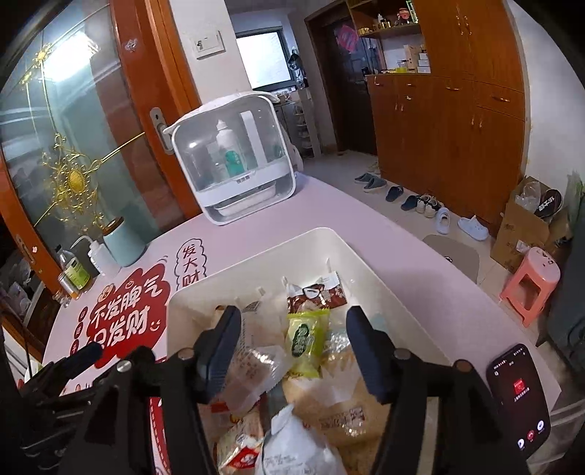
| more distant of the spot at pixel (427,307) / the spot at pixel (414,197) | The spot at pixel (414,197). |
| measured depth of the spot at pixel (222,73) | 18.6 inches. |
| depth margin the spot at pixel (359,163) over the spot at pixel (411,280) | 87.6 inches. |
| 3D distance between the spot at pixel (427,307) and the spot at pixel (414,197) | 66.5 inches. |
| measured distance the spot at pixel (359,163) to the spot at pixel (264,239) | 97.4 inches. |
| farthest of the spot at pixel (264,239) and the spot at pixel (479,215) | The spot at pixel (479,215). |
